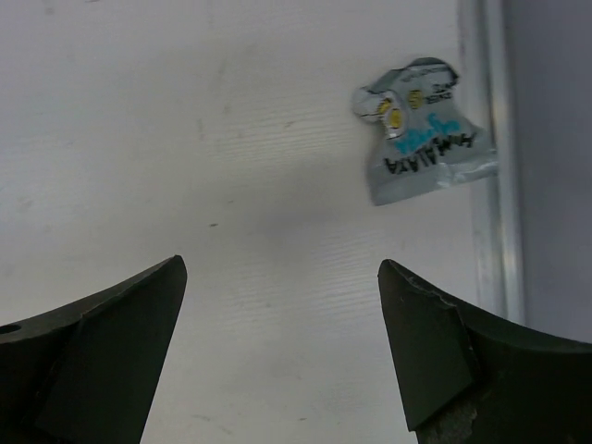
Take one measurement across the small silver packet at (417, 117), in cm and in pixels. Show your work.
True size: about 8.4 cm
Endpoints: (404, 67), (437, 189)
Apparent size = sqrt((437 - 404)^2 + (189 - 67)^2) = 126 px
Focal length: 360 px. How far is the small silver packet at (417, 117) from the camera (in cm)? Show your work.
Distance from the camera = focal length * true size / apparent size = 360 * 8.4 / 126 = 24.0 cm
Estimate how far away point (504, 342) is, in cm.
6.6
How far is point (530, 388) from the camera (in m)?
0.054
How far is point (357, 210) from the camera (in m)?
0.266
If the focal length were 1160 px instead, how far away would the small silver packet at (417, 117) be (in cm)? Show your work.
Distance from the camera = focal length * true size / apparent size = 1160 * 8.4 / 126 = 77.3 cm
